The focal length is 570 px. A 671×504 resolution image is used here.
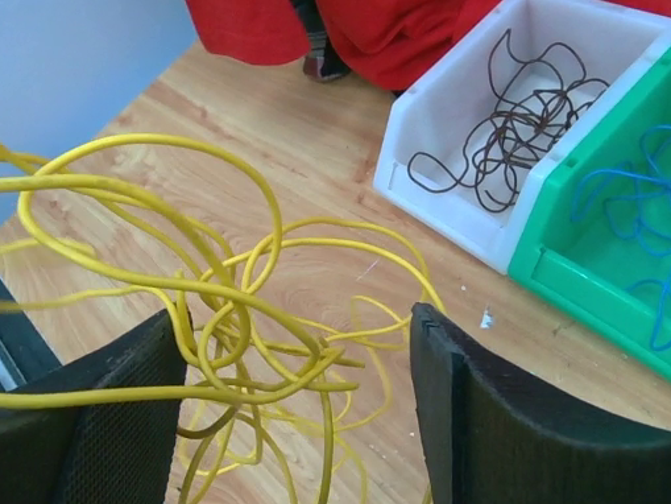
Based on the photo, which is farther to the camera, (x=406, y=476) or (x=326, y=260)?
(x=326, y=260)

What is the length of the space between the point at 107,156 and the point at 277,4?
1.051 feet

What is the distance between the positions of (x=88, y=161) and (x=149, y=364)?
560 millimetres

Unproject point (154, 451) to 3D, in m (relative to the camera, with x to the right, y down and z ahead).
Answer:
(-0.037, 0.041, 0.115)

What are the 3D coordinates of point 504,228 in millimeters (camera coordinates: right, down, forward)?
(101, -14, 342)

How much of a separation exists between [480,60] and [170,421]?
0.358m

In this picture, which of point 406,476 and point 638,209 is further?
point 638,209

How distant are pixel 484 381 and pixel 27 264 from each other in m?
0.564

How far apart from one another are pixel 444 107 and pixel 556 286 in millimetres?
155

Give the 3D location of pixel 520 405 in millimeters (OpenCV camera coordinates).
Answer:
(26, 22, 82)

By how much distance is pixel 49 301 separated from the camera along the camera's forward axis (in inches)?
19.83

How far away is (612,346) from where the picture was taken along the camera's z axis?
1.098 feet

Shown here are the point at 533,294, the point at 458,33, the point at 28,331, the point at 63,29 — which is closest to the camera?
the point at 533,294

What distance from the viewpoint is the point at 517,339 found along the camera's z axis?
355 mm

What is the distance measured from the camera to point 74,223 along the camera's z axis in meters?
0.559

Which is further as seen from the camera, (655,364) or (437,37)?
(437,37)

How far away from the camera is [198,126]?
0.574 meters

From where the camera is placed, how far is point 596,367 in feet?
1.088

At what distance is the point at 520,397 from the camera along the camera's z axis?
86 mm

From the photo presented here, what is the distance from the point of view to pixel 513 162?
0.410m

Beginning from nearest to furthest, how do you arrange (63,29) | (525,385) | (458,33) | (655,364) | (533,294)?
(525,385) < (655,364) < (533,294) < (458,33) < (63,29)

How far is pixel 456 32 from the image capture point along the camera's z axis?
1.406ft

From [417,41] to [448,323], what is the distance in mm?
377
